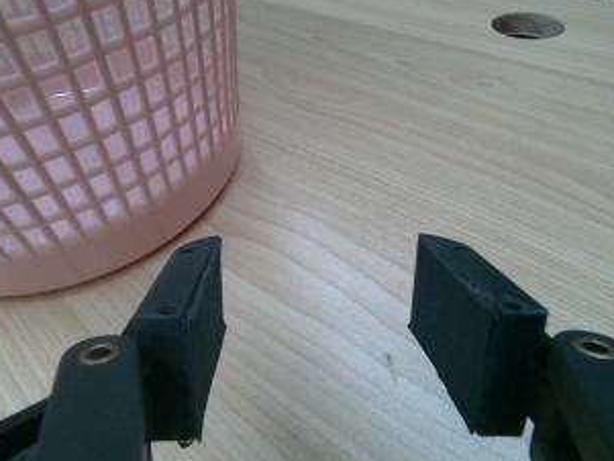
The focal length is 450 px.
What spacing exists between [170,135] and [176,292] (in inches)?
4.15

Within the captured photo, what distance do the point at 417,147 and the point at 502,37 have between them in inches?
5.86

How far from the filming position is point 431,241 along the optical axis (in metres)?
0.10

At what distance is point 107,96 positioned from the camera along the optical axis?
5.45 inches

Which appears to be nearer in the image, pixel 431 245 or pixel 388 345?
pixel 431 245

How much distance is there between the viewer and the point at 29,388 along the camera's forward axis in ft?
0.51

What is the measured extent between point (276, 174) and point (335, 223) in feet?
0.15

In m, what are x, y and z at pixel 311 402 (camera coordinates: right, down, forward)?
(0.001, 0.058, 0.149)

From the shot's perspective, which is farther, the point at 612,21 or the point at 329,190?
the point at 612,21

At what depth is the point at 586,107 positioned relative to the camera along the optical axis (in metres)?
0.26

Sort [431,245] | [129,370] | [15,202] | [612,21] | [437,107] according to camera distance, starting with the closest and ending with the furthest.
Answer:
[129,370] → [431,245] → [15,202] → [437,107] → [612,21]

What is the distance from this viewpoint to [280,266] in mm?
190

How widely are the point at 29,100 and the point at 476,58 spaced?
0.28 metres

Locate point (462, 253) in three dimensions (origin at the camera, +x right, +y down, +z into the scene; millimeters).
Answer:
(31, 5, 92)

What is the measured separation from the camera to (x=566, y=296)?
0.571ft

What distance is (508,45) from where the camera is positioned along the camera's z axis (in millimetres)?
316

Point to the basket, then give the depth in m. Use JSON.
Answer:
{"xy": [43, 123], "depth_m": 0.130}

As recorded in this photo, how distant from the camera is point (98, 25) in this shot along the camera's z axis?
0.13 metres
